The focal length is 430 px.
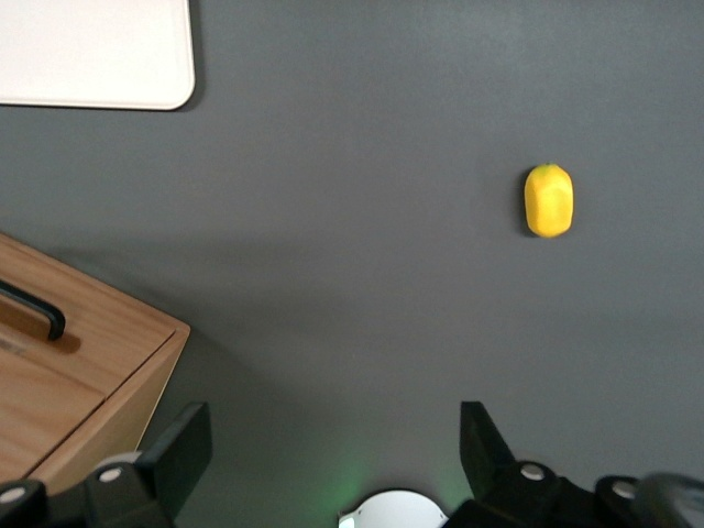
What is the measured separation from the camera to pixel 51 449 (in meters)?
0.331

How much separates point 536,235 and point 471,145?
0.446ft

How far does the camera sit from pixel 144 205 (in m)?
0.512

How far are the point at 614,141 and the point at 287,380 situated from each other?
499 mm

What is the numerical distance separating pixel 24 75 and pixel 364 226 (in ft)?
1.360

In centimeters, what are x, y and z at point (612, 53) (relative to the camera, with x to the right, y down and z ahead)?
(27.0, -22.3, 44.4)

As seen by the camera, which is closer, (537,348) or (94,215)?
(94,215)

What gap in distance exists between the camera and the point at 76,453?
0.341 m

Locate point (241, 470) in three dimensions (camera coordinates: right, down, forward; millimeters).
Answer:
(-175, 312, 638)

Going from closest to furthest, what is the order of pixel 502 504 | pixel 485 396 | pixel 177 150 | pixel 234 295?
pixel 502 504, pixel 177 150, pixel 234 295, pixel 485 396

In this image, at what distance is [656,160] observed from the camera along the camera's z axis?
0.477m

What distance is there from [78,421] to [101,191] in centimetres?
27.5

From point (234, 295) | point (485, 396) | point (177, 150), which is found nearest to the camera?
point (177, 150)

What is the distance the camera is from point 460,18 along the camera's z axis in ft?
1.435

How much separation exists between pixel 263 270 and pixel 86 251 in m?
0.227

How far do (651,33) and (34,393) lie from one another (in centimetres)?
68.9

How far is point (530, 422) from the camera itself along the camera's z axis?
1.951ft

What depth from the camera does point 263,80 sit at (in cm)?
46.3

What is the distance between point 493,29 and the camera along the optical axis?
0.440m

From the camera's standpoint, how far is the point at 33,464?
315mm

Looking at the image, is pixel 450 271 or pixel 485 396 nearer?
pixel 450 271

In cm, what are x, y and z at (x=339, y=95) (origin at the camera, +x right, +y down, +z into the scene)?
(-2.0, -18.6, 46.5)

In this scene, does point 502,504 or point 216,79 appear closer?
point 502,504
